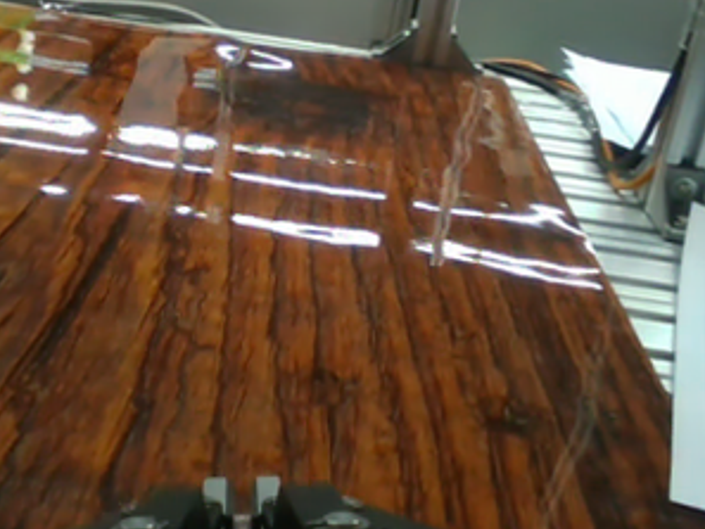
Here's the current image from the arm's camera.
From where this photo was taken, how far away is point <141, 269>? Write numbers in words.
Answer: fifty-two centimetres
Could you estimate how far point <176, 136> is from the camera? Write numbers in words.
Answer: seventy centimetres
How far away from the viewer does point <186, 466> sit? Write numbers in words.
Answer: forty centimetres
